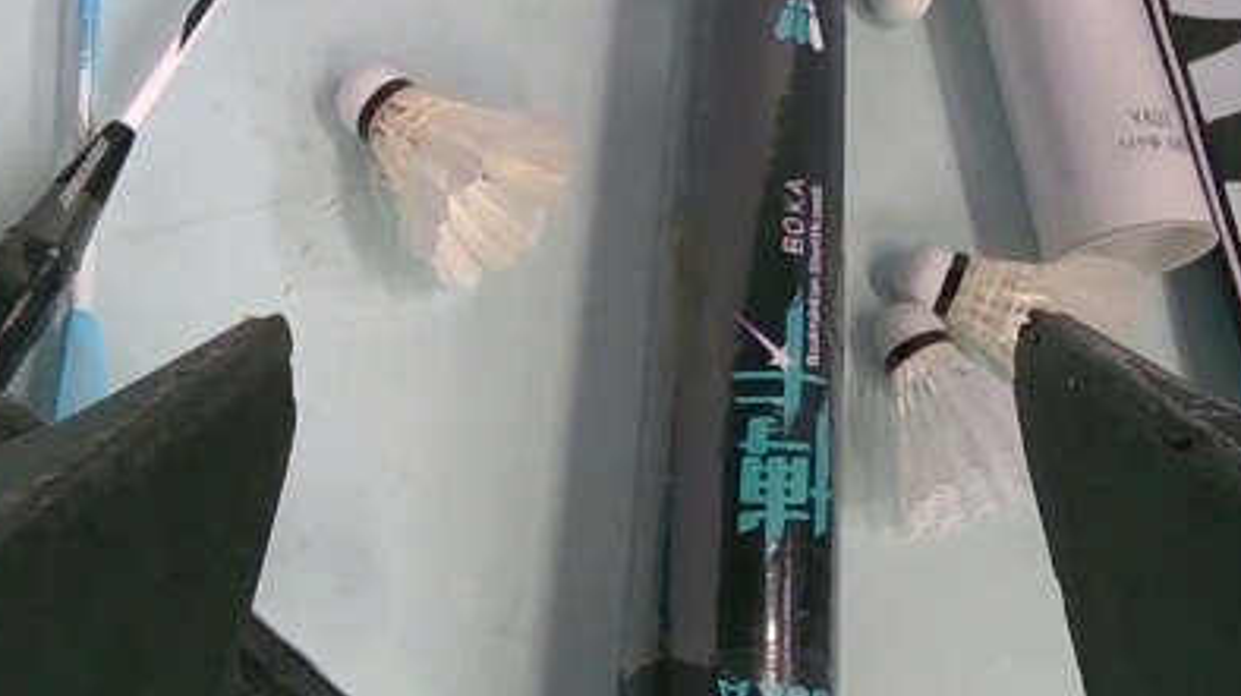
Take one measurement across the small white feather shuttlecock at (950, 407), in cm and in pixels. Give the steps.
True size ≈ 7.1 cm
Edges: (942, 327), (963, 521)
Size in the image = sqrt((963 - 942)^2 + (521 - 327)^2) = 195 px
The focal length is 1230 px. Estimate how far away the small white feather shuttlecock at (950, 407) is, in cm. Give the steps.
Depth = focal length * true size / size in the image = 1230 * 7.1 / 195 = 44.8 cm
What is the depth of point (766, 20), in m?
0.432
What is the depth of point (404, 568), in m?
0.383
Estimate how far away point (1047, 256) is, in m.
0.476
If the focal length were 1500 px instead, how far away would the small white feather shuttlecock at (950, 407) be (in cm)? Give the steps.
Depth = focal length * true size / size in the image = 1500 * 7.1 / 195 = 54.6 cm
